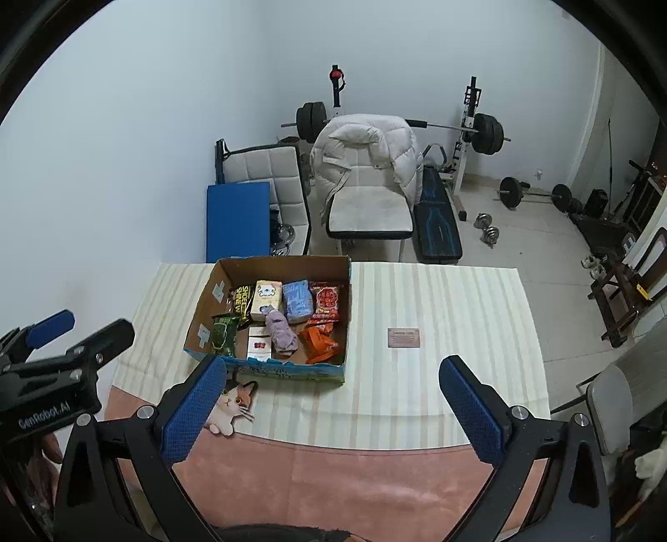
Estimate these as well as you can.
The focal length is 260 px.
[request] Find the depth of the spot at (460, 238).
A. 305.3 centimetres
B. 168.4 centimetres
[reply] B.
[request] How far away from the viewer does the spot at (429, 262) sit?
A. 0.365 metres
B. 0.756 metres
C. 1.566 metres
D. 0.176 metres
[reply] C.
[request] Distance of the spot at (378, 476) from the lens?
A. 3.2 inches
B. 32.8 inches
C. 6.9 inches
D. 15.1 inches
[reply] D.
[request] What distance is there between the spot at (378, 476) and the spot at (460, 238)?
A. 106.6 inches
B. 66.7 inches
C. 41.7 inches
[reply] B.
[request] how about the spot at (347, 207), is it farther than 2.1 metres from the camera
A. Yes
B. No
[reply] B.
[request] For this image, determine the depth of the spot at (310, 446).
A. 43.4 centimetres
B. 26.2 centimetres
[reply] A.
